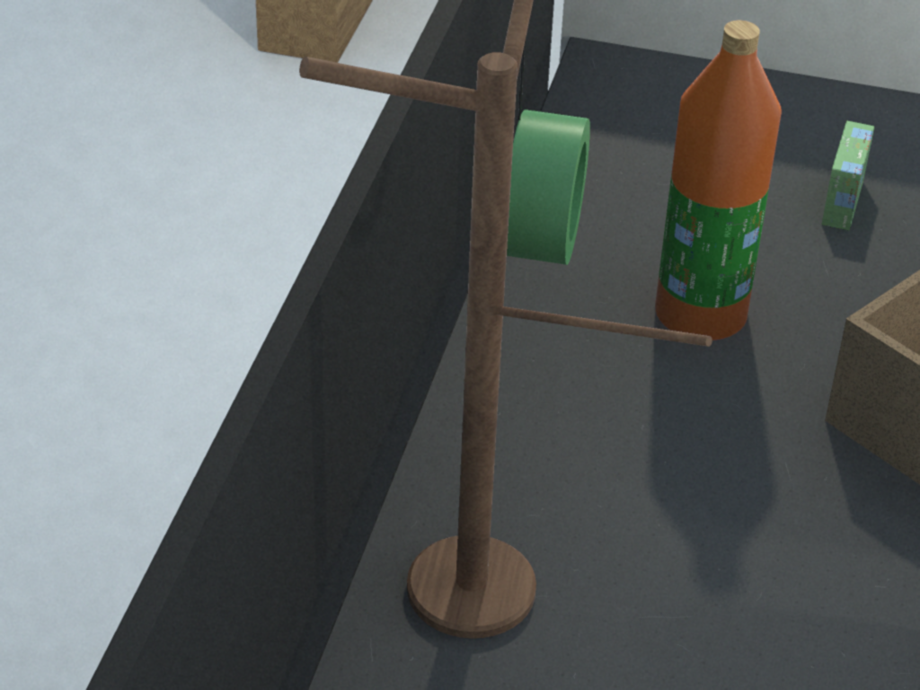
The distance from the camera to the box at (x=847, y=175) is 1.93 m.
Of the pair the bottle at (x=718, y=190) and the point at (x=181, y=103), the one farther out is the point at (x=181, y=103).
Between the point at (x=125, y=288) and the point at (x=467, y=148), the nearer to the camera turns out to be the point at (x=467, y=148).
Of the two, the point at (x=305, y=73) and the point at (x=608, y=560), the farther is the point at (x=608, y=560).
The distance from the camera to the point at (x=500, y=41) is 1.93 m.
